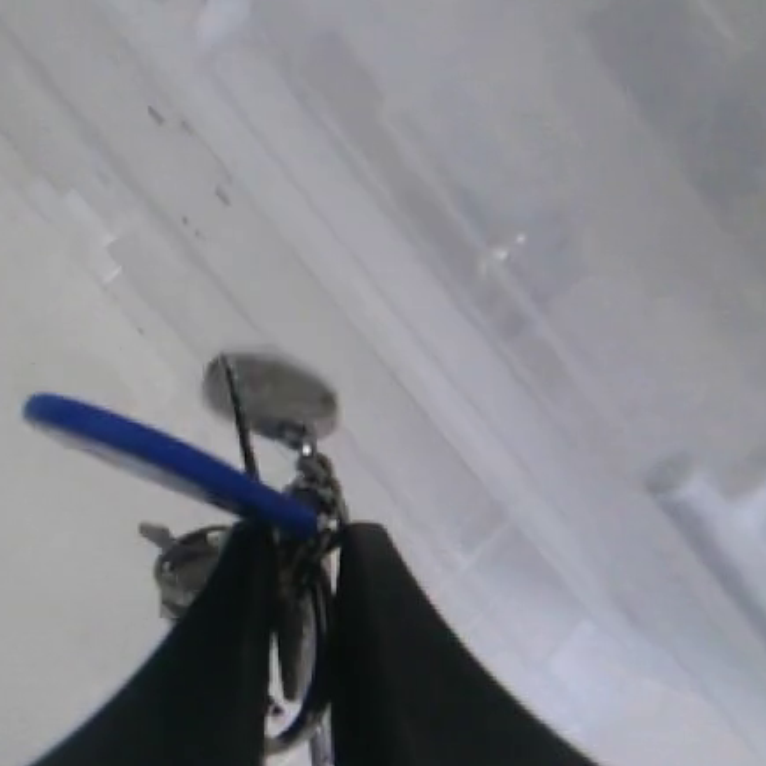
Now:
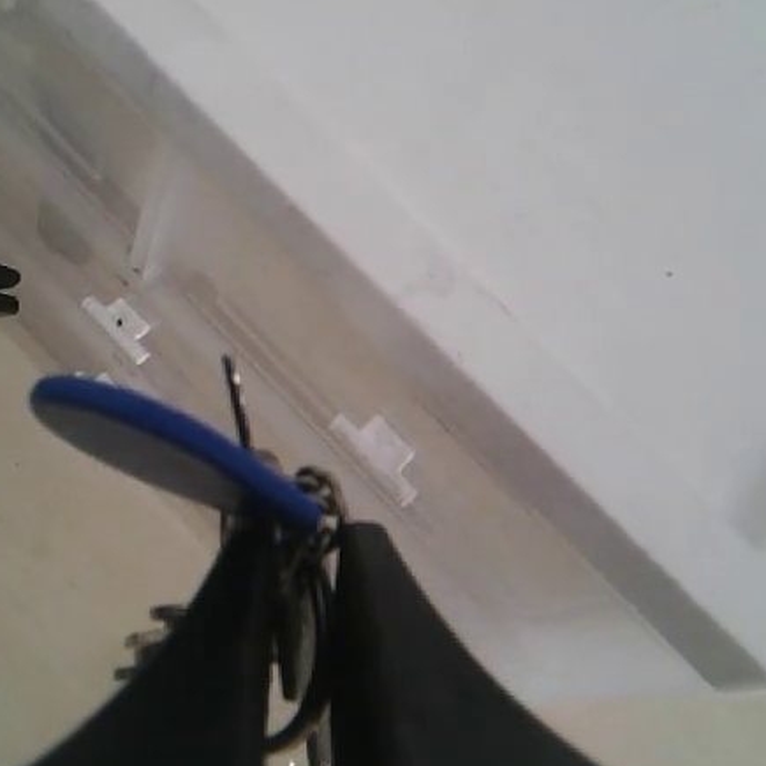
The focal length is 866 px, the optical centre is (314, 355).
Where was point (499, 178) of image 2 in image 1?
out of view
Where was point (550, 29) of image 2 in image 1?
out of view
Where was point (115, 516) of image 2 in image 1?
[137, 346]
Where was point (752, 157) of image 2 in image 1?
out of view
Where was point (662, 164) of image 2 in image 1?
out of view
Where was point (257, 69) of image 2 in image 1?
out of view
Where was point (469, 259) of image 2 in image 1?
out of view
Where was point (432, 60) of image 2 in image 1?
out of view
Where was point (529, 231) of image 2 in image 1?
out of view
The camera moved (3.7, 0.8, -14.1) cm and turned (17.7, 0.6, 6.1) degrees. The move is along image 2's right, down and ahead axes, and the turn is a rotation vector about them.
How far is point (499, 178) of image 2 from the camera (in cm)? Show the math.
Match in image 1: out of view, so can't triangulate
Depth by eye ≈ 20.6 cm
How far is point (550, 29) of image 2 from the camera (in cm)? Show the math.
Match in image 1: out of view, so can't triangulate
Depth by eye ≈ 23.4 cm
